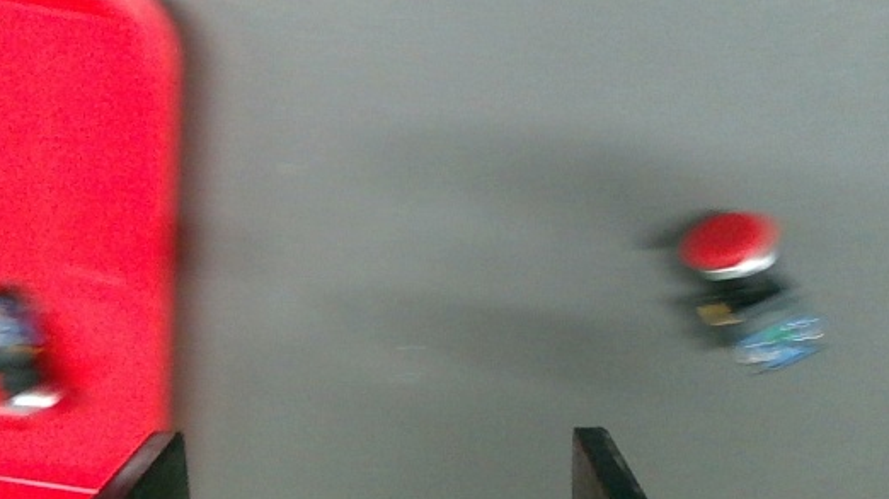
1. Estimate depth: the red tray located at <28, 113>. Measure in centimeters. Round it.
32 cm from the camera.
2. In the wrist view, how should the gripper be shifted to sit in line with the red tray located at <28, 113> (centimeters)? Round it.
Move the gripper 19 cm left and 10 cm up.
